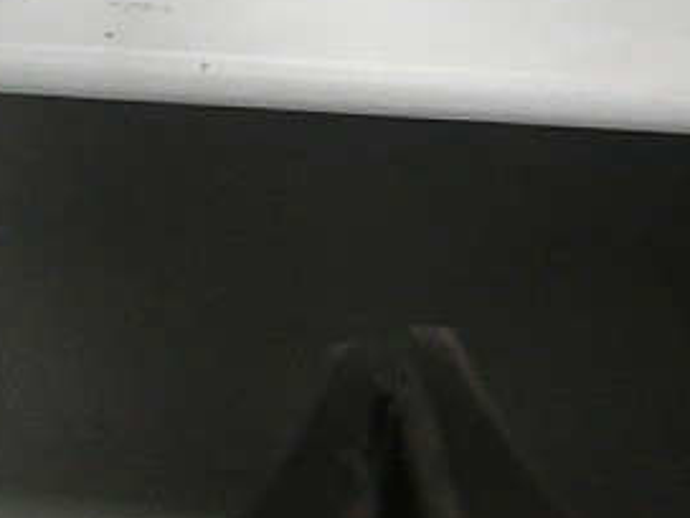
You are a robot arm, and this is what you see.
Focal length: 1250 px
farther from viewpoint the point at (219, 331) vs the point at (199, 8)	point at (219, 331)
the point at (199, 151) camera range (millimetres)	1152
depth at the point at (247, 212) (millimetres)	1133
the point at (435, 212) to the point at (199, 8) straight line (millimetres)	744
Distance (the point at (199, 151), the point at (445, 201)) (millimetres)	232
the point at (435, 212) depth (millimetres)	1114
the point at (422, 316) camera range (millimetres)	1093
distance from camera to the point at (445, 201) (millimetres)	1115
